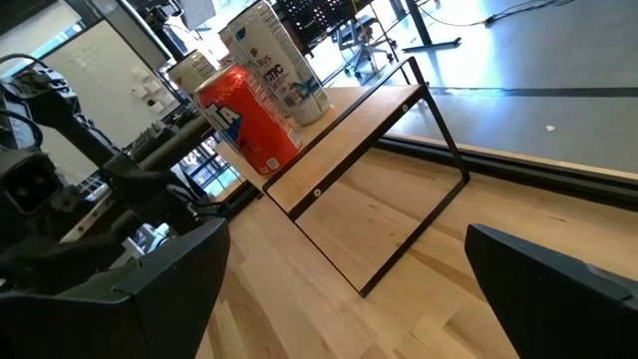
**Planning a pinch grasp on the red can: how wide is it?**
~65 mm

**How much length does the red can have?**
~119 mm

